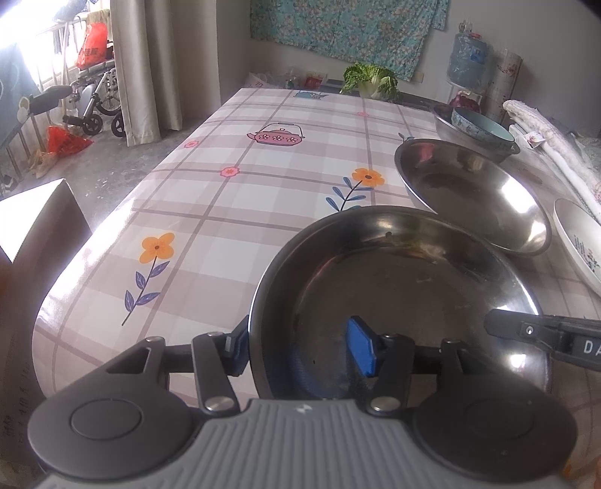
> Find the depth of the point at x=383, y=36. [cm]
Maybe 145.4 cm.
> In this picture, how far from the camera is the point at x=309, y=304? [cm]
About 16.2 cm.
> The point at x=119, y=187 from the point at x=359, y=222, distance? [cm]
Looks like 126.0 cm.
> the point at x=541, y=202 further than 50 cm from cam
No
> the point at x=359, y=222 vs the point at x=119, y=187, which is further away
My answer is the point at x=119, y=187.
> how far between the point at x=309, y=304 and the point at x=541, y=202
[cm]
About 40.9 cm, straight-line.
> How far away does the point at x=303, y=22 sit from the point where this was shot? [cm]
Around 144.0 cm.
